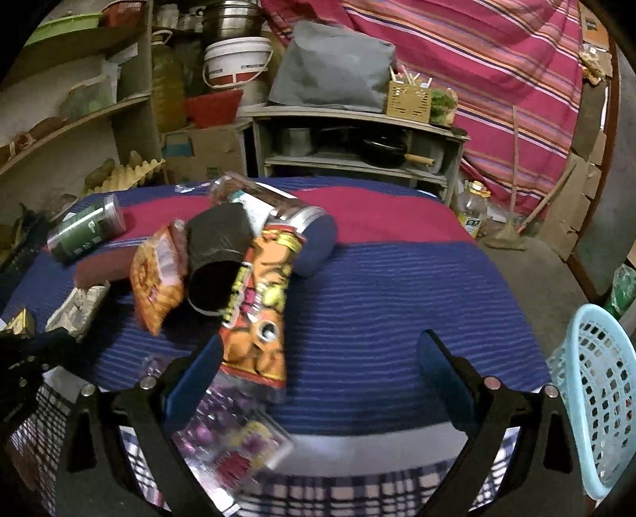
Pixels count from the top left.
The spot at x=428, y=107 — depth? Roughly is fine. Roughly 66 cm.
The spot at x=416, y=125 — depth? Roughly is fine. Roughly 67 cm.
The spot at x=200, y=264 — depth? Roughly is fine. Roughly 14 cm.
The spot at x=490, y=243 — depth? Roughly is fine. Roughly 109 cm.
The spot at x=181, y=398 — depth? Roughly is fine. Roughly 6 cm.
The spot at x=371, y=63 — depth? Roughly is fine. Roughly 61 cm.
